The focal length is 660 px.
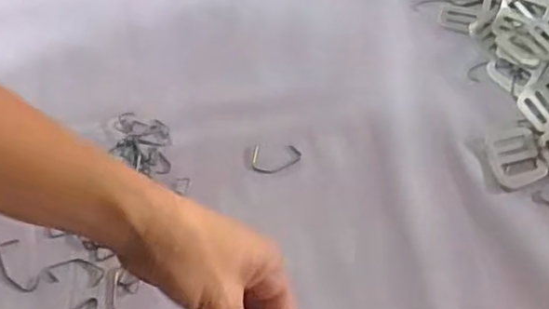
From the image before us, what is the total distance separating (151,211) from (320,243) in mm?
174

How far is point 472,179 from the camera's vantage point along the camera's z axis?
0.489 meters

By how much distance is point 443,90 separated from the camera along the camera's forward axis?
0.527 meters

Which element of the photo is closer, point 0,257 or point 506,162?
point 0,257

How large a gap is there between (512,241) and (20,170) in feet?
1.095

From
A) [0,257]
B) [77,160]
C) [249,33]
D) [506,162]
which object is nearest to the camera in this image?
[77,160]

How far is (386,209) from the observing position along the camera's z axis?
477 mm

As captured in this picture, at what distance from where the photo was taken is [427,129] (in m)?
0.508

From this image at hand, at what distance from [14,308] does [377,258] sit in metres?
0.246

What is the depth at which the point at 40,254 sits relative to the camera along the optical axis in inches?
17.76

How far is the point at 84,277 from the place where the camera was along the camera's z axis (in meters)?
0.446

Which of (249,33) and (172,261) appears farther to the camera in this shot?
(249,33)

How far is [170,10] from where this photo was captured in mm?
559

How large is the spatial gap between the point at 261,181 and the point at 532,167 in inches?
8.08

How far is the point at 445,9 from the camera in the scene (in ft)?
1.858

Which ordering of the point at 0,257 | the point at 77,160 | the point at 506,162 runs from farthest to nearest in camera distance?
the point at 506,162
the point at 0,257
the point at 77,160

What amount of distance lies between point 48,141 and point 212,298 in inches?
4.38

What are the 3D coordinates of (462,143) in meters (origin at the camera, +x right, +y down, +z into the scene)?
(0.144, -0.008, 0.504)

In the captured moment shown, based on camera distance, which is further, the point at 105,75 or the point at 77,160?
the point at 105,75

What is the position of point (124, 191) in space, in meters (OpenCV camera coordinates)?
(-0.072, 0.018, 0.316)

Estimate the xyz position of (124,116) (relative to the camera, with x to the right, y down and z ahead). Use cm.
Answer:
(-11.5, -2.9, 50.5)

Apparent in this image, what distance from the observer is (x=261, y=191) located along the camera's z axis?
1.575 ft

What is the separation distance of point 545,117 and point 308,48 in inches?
7.70
